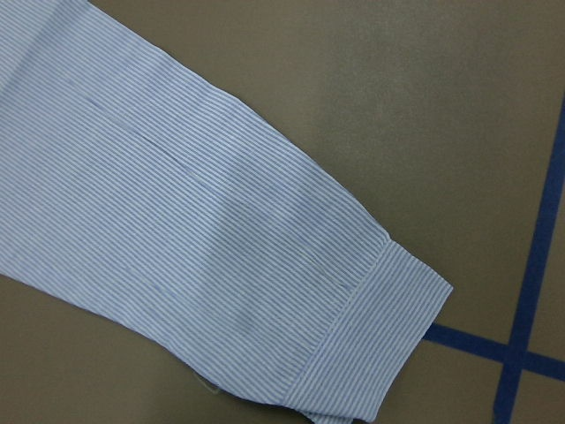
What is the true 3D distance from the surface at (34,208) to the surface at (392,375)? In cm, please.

About 21.6 cm apart.

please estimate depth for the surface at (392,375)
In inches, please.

Somewhere near 8.2 in.

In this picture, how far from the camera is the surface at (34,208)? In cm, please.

23.2 cm or so.

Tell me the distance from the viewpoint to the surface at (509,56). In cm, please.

Estimated at 23.2 cm.

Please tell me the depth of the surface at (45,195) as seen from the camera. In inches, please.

It's about 9.2 in away.

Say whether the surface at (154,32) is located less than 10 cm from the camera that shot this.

No.

